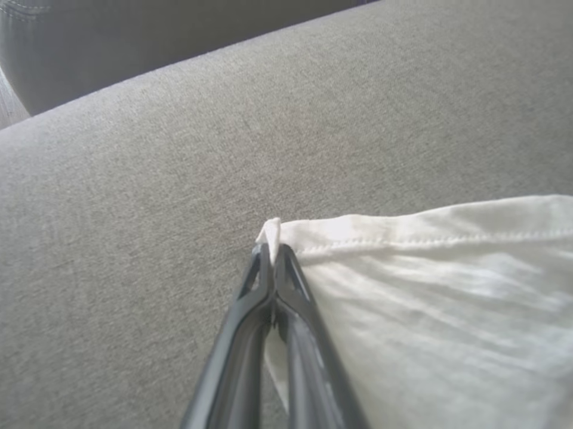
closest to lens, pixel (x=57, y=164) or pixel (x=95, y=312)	pixel (x=95, y=312)
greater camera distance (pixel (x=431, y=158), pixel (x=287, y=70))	pixel (x=287, y=70)
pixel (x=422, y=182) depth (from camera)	4.7 inches
